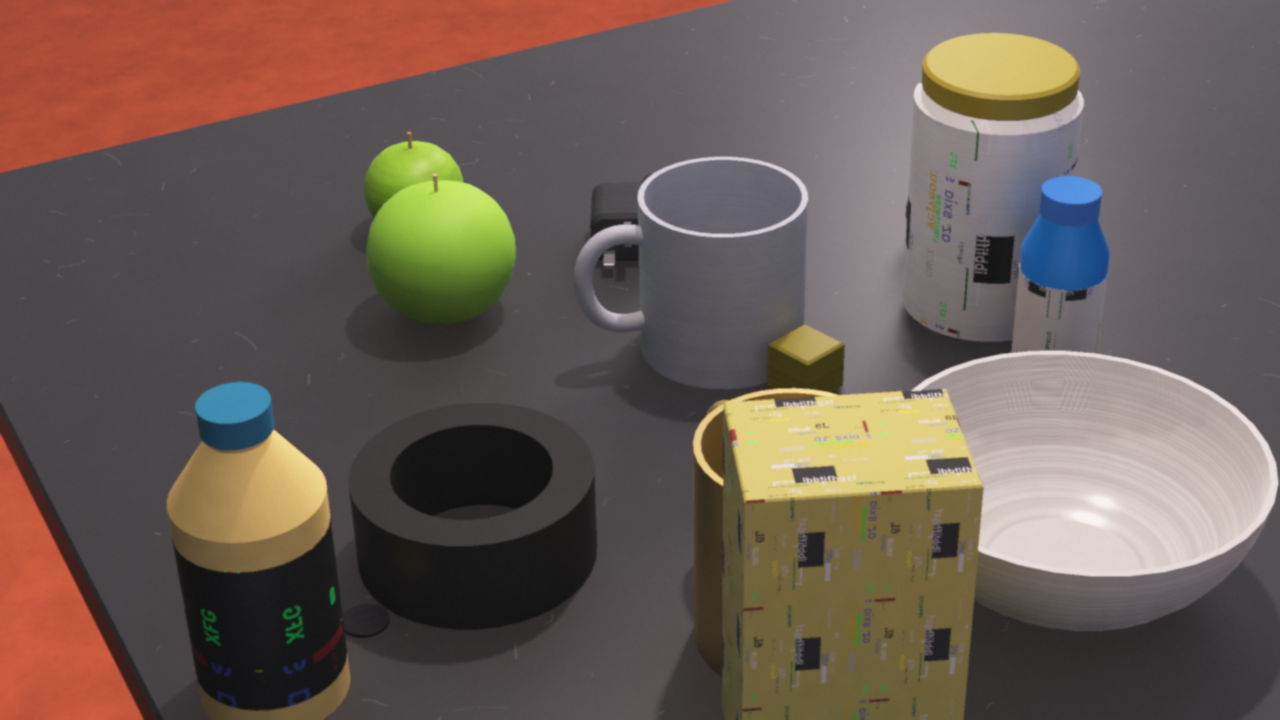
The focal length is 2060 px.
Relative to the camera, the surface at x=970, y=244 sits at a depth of 109 cm.
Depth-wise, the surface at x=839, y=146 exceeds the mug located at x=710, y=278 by 28 cm.
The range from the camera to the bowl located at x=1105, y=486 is 100 cm.
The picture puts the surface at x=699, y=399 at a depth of 109 cm.
